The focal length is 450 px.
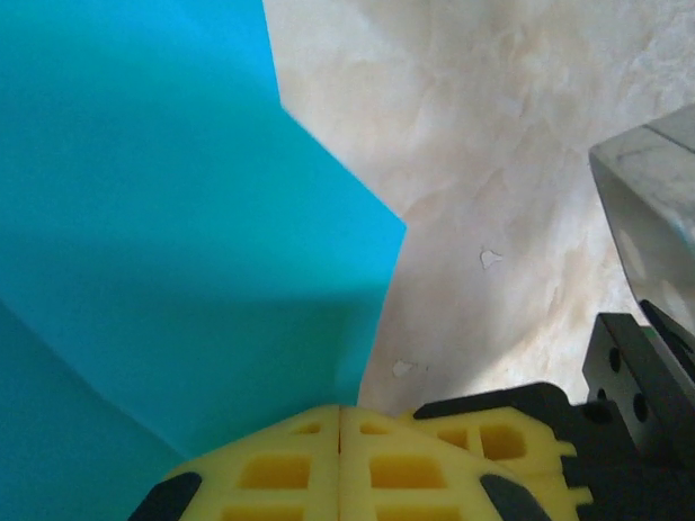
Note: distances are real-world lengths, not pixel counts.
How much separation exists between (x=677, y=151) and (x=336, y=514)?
73mm

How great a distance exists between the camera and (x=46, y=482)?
61 mm

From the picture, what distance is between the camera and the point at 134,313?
0.07 m

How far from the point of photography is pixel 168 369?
0.07 metres

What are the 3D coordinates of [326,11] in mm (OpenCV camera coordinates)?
(-4, -49, 87)

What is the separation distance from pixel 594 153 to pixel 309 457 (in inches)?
2.89

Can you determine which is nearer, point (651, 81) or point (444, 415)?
point (444, 415)

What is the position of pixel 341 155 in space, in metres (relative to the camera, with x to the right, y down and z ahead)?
(-0.001, -0.023, 0.098)

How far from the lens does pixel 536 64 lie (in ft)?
0.50

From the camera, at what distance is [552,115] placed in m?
0.17

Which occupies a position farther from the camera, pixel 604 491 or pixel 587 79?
pixel 587 79

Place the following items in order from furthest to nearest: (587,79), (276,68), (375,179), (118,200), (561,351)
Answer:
(561,351)
(587,79)
(375,179)
(276,68)
(118,200)

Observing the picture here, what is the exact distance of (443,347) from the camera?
0.481 ft

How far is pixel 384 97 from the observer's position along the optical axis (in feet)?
0.34

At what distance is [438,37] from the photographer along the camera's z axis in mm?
112

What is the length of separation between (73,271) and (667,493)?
109 mm

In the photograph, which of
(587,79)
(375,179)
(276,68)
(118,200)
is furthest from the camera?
(587,79)

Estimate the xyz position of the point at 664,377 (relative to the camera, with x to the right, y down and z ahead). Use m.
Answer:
(0.075, 0.028, 0.106)

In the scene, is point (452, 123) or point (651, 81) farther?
point (651, 81)

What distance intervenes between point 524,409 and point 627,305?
266 mm

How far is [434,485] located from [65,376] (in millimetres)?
58

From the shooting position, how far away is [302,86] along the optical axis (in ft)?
0.28

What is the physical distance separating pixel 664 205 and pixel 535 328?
15.2cm
